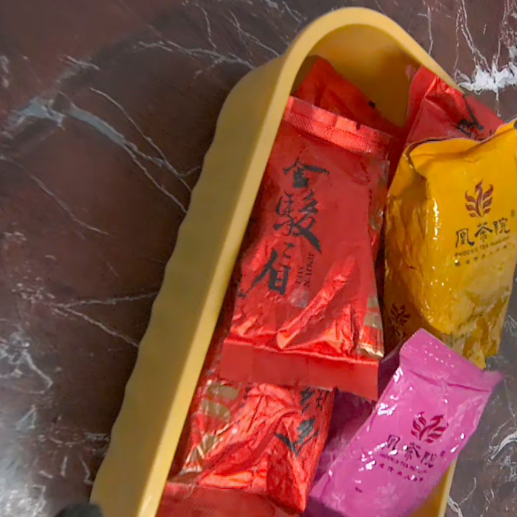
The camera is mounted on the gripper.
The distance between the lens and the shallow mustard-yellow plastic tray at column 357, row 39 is 0.203 m.
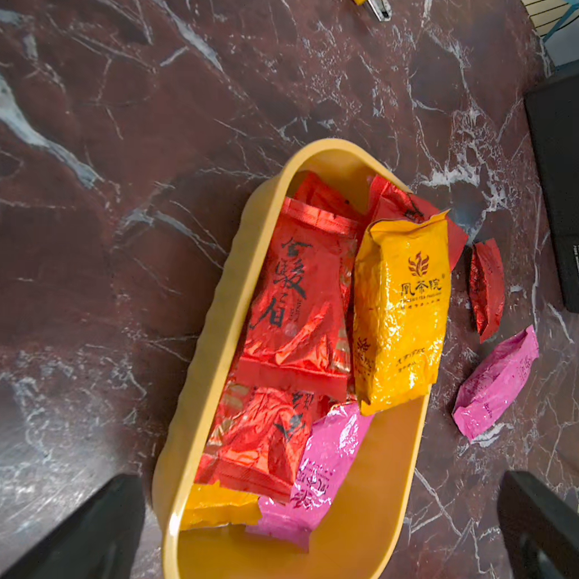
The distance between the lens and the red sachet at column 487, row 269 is 0.406 m.
